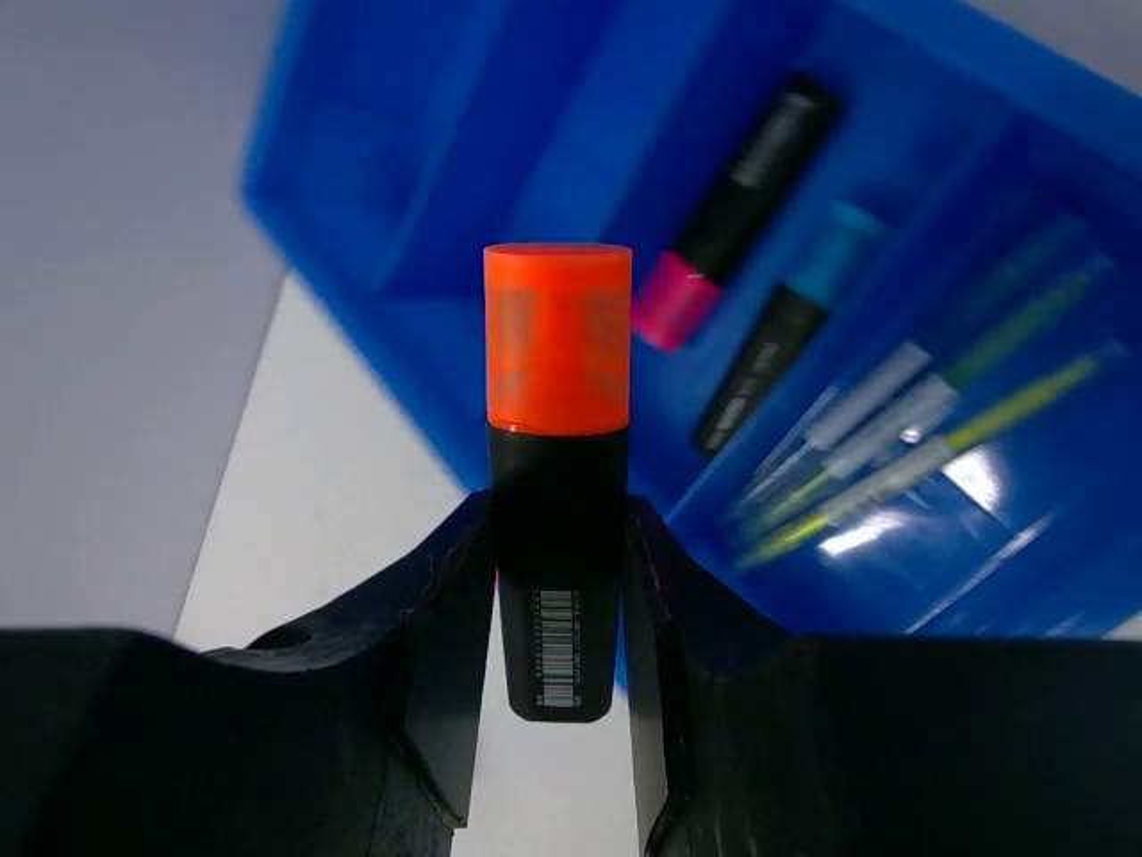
the pink-capped highlighter estimated length:
10.6 centimeters
measured distance the pink-capped highlighter located at (723, 232) to the orange cap located at (557, 366):
15.2 centimeters
breadth of the pink-capped highlighter:
2.4 centimeters
the pink-capped highlighter vs the orange cap farther:
The pink-capped highlighter
